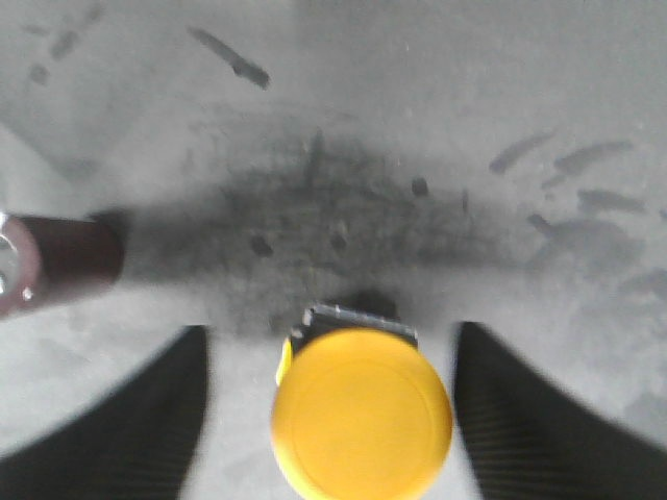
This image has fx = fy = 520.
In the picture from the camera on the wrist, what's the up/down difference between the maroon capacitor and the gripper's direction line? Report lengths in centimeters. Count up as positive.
+1.3

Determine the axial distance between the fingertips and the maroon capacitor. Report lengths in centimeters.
3.0

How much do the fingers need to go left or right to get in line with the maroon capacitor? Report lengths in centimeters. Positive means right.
-7.5

